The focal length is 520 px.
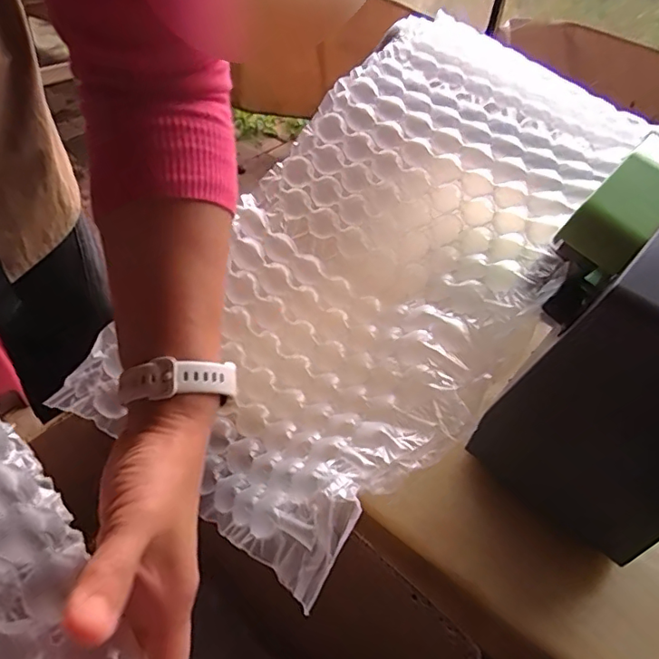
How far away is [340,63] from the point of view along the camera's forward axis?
1.610 meters

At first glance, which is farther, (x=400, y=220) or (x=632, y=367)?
(x=400, y=220)

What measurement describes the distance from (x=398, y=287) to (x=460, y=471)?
19.4 centimetres

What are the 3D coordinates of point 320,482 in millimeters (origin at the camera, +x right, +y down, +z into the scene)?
(-6, 98, 336)

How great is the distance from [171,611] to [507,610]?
321 mm

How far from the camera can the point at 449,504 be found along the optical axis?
49.8 centimetres

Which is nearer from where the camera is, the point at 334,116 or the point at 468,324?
the point at 468,324

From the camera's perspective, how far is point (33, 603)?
248 mm

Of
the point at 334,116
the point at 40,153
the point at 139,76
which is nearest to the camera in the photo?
the point at 139,76

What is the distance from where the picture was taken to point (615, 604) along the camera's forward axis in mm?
461

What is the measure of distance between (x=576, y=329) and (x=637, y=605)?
271 millimetres

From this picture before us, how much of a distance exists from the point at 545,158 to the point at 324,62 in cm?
135.7

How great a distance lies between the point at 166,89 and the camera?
0.269 metres

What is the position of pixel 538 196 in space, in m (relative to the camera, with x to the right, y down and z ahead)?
(0.199, -0.127, 0.488)

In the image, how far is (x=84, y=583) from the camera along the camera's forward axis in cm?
18.9

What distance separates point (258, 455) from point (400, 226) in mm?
265

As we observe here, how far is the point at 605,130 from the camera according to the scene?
1.891 feet

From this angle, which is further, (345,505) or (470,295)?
(470,295)

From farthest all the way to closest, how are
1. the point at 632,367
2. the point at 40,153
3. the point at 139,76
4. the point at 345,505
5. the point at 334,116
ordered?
the point at 334,116 > the point at 40,153 > the point at 632,367 > the point at 345,505 > the point at 139,76

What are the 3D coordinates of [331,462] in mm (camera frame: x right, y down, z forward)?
(1, 92, 362)

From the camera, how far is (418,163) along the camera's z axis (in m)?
0.533

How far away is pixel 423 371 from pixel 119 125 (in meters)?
0.269

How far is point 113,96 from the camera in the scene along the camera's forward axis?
0.877ft
